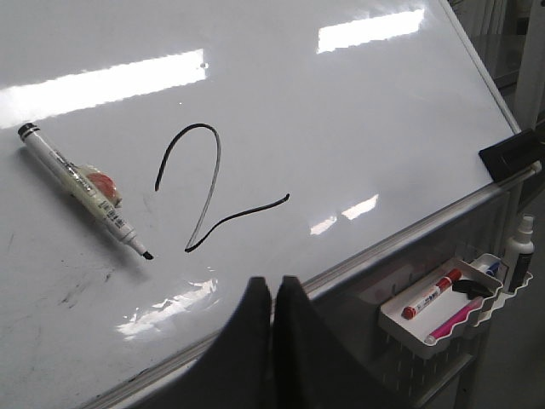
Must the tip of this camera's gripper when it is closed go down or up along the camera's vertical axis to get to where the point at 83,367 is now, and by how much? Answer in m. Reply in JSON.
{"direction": "down", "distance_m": 0.092}

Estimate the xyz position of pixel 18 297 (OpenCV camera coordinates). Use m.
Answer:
(-0.174, 0.075, 0.290)

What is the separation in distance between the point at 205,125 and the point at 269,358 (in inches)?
13.18

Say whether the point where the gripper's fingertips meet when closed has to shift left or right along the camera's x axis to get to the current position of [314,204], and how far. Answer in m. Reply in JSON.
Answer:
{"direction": "right", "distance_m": 0.044}

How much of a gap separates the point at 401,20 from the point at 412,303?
40.9 centimetres

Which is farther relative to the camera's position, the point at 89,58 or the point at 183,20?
the point at 183,20

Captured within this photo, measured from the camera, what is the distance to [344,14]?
0.557 metres

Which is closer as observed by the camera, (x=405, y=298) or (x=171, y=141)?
(x=171, y=141)

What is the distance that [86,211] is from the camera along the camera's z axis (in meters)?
0.330

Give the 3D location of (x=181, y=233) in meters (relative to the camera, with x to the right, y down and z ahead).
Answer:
(-0.078, 0.040, 0.361)

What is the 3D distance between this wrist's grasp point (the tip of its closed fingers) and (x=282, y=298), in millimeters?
19

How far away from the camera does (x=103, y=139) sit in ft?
1.158

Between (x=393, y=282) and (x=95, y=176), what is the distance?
16.75 inches

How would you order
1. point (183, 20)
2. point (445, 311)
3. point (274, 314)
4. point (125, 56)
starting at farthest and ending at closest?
point (445, 311), point (183, 20), point (125, 56), point (274, 314)

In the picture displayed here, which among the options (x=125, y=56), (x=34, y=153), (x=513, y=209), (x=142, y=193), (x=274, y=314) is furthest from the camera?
(x=513, y=209)

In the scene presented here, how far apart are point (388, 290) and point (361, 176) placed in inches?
7.81

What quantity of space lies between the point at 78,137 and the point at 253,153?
15.8 cm

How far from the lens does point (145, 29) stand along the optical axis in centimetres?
40.3

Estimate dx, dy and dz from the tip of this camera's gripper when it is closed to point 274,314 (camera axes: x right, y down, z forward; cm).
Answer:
(0.1, -0.3, -1.6)

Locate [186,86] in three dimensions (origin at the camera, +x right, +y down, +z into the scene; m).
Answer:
(-0.083, -0.098, 0.406)

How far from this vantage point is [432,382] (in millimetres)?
800

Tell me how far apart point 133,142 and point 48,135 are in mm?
64

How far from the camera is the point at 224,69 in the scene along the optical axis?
1.423ft

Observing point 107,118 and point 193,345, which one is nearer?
point 193,345

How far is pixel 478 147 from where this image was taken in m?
0.618

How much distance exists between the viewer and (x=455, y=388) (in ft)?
3.188

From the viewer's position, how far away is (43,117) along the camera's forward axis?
335mm
